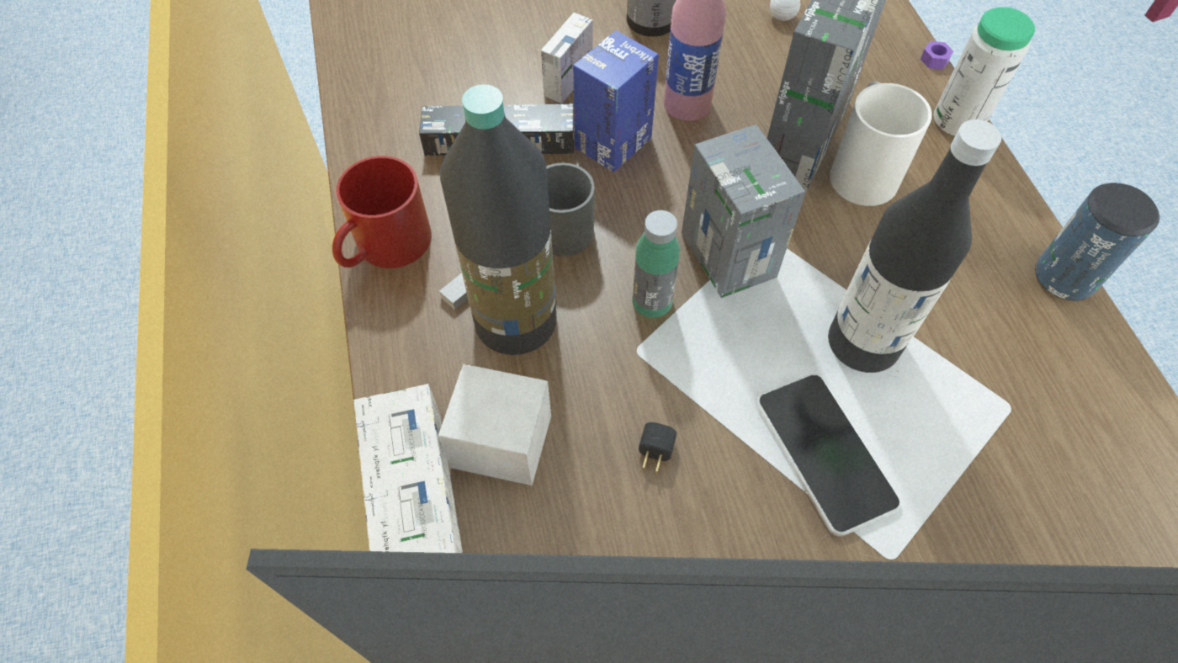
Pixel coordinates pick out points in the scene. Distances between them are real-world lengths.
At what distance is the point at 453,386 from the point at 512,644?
0.432 metres

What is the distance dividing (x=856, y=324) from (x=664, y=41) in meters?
0.513

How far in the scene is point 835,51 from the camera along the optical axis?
31.64 inches

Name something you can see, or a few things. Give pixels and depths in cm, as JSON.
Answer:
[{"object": "mug", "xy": [381, 196], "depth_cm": 93.5}]

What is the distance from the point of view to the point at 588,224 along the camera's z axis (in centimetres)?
90.0

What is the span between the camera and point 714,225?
84.1 centimetres

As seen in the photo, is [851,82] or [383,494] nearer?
[383,494]

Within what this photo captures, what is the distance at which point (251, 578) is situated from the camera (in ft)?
2.425

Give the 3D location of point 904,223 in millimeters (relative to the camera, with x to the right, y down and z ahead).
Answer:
(260, -89, 686)

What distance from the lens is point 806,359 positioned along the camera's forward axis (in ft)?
2.811

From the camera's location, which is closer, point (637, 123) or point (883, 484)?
point (883, 484)

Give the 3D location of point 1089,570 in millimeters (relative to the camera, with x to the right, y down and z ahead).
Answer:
(190, 91, 316)

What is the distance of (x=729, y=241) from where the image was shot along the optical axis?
82.2 centimetres

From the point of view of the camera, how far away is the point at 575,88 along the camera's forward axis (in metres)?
0.925

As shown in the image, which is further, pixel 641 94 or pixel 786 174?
pixel 641 94

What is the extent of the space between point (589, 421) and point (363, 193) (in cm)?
35.9

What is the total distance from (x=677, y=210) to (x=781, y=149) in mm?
134

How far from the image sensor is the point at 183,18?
2.959ft
